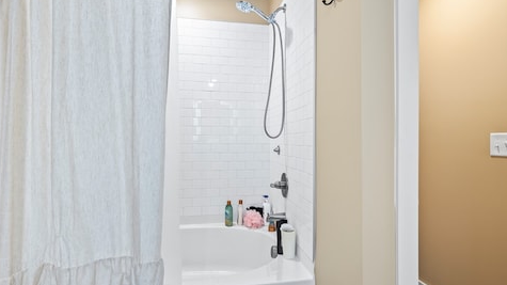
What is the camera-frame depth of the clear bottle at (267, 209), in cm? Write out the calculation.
Opposite edges: (266, 194), (266, 224)
Real size across the line of sight ≈ 24.0 cm
Apparent size = 224 - 194 = 30 px
Focal length ≈ 320 px
Distance from the camera = focal length * real size / apparent size = 320 * 24.0 / 30 = 256.0 cm
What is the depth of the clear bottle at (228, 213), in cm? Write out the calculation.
Opposite edges: (228, 200), (228, 227)
Real size across the line of sight ≈ 21.8 cm
Apparent size = 227 - 200 = 27 px
Distance from the camera = focal length * real size / apparent size = 320 * 21.8 / 27 = 258.4 cm
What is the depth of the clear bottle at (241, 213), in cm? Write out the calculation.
Opposite edges: (241, 198), (240, 225)
Real size across the line of sight ≈ 22.1 cm
Apparent size = sqrt((241 - 240)^2 + (225 - 198)^2) = 27 px
Distance from the camera = focal length * real size / apparent size = 320 * 22.1 / 27 = 261.9 cm
